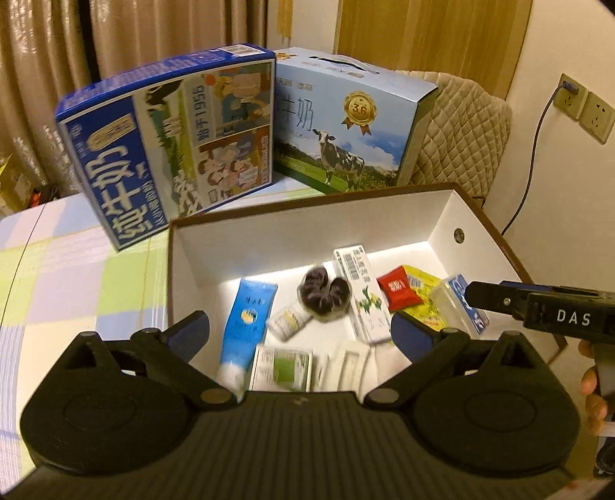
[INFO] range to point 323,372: 25 centimeters.
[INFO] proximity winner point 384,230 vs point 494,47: Point 384,230.
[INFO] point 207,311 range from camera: 32 centimeters.
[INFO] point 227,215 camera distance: 27 centimeters.
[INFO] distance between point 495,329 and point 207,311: 35 centimeters.
